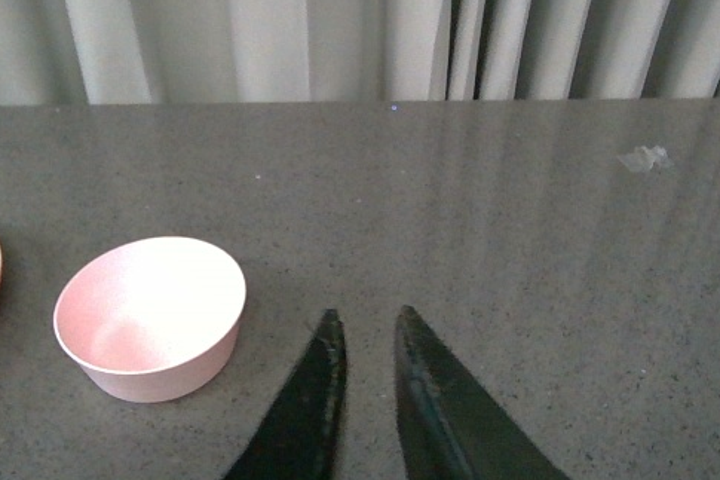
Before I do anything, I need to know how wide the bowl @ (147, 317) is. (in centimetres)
12.1 cm.
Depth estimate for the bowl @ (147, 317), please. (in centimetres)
42.2 cm.
